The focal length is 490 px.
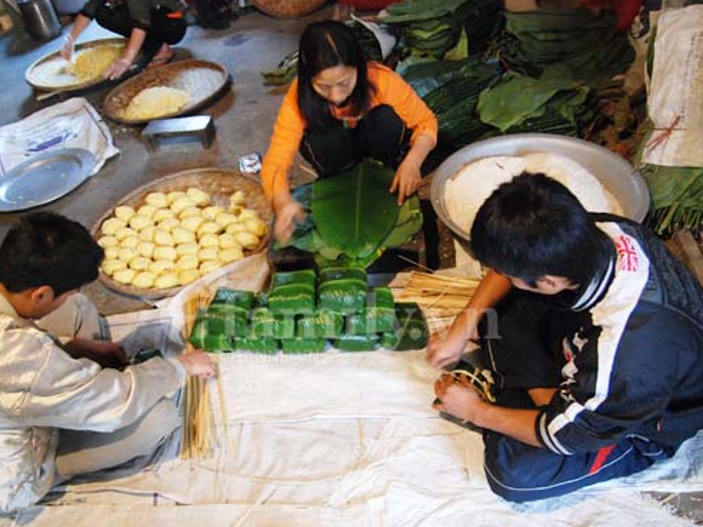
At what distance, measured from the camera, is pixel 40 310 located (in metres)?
1.46

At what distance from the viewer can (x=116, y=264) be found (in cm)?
249

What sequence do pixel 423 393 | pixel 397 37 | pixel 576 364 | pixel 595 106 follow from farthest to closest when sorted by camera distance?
pixel 397 37 → pixel 595 106 → pixel 423 393 → pixel 576 364

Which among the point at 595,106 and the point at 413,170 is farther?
the point at 595,106

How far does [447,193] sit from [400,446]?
1.23m

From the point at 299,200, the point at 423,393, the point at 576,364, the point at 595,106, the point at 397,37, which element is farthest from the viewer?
the point at 397,37

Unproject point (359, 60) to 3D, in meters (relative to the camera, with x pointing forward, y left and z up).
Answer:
(2.01, -0.03, 0.83)

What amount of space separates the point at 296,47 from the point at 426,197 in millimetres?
2722

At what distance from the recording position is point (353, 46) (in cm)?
190

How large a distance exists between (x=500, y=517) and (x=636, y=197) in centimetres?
148

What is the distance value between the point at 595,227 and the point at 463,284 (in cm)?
102

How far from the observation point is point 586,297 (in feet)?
4.03

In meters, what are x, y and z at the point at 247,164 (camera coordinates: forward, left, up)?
(3.36, 0.72, 0.68)

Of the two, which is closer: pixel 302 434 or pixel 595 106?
pixel 302 434

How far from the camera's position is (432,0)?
139 inches

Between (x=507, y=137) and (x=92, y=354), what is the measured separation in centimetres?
221

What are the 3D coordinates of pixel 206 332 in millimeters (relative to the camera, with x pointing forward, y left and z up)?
(2035, 617, -291)

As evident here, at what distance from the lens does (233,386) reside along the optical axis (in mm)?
2046

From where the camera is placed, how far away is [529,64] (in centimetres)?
328

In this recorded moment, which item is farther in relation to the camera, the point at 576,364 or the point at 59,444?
the point at 59,444

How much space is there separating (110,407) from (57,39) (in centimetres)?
610

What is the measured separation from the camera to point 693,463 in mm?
1695

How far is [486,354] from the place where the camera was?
1962 mm
